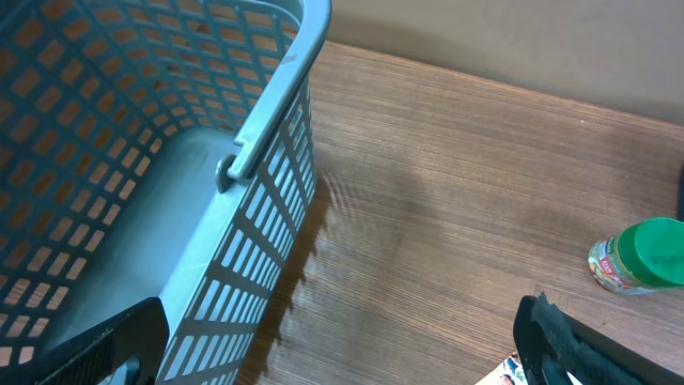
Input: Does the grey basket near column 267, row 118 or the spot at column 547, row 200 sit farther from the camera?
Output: the spot at column 547, row 200
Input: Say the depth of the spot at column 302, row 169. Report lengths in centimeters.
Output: 33.9 cm
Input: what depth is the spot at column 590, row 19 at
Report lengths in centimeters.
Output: 40.6 cm
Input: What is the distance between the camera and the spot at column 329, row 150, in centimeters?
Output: 50.4 cm
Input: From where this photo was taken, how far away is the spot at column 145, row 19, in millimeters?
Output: 346 mm
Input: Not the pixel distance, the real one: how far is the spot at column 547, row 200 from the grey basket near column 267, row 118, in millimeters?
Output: 401 mm
